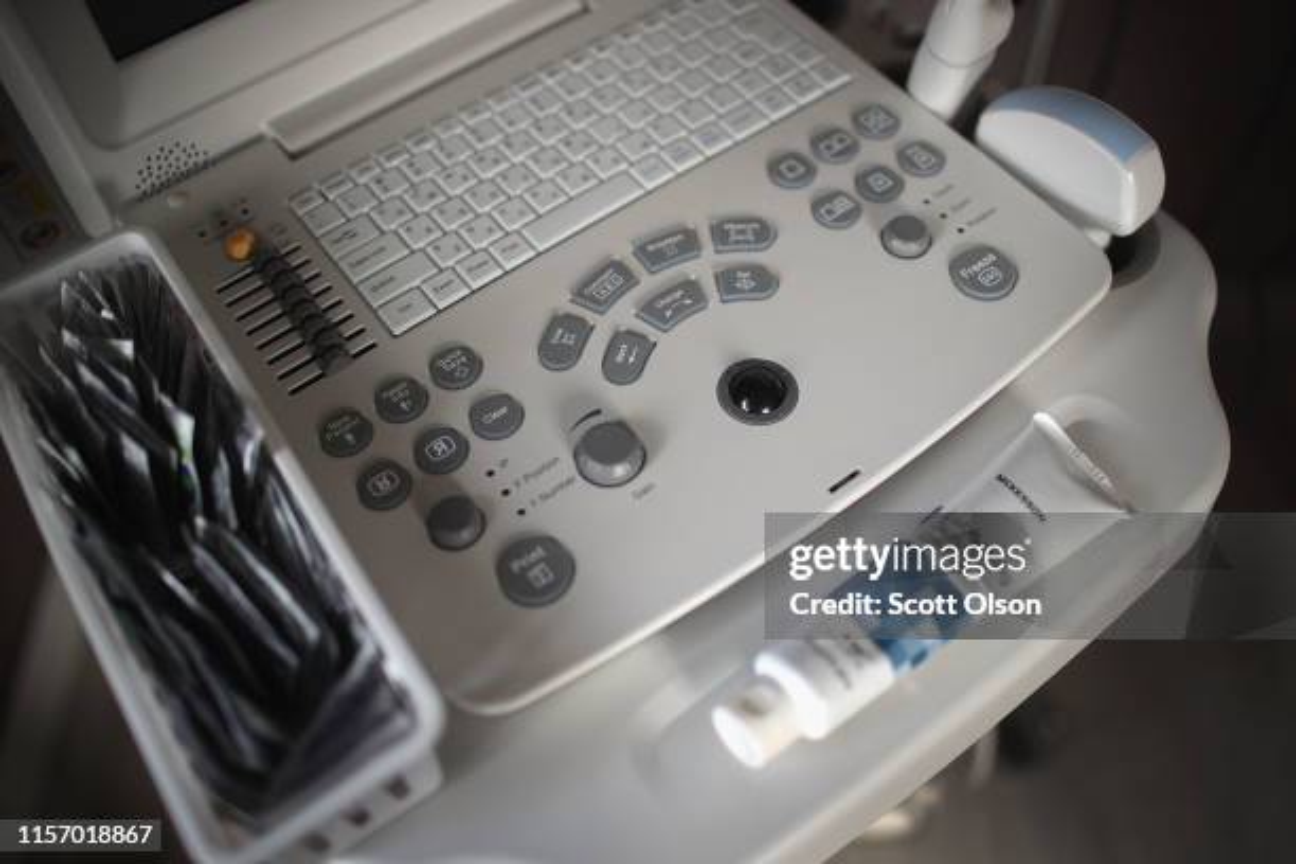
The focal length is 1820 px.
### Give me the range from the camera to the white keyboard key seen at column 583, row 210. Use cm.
approx. 85.5 cm

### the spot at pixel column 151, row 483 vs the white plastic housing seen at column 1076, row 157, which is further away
the white plastic housing seen at column 1076, row 157

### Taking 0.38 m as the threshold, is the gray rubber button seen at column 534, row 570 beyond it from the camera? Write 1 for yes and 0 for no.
1

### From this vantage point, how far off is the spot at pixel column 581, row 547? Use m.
approx. 0.764 m

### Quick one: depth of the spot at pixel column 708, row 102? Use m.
approx. 0.897 m

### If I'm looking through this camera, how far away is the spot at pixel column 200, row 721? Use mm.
approx. 677 mm

